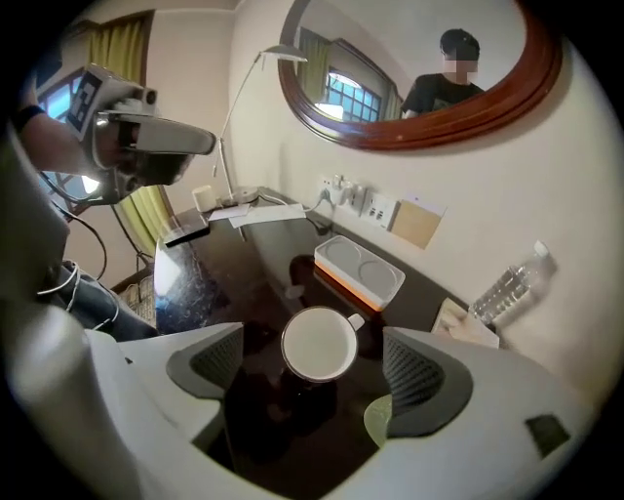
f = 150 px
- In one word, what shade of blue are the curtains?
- Green
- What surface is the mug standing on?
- A dark, glossy tabletop
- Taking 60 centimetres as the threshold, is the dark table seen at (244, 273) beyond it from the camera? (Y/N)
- N.
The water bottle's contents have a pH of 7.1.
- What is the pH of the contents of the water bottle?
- The contents of the water bottle have a pH of 7.1.
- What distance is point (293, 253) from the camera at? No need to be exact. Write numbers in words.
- Thirty-seven centimetres.
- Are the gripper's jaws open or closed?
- The gripper's jaws are open.
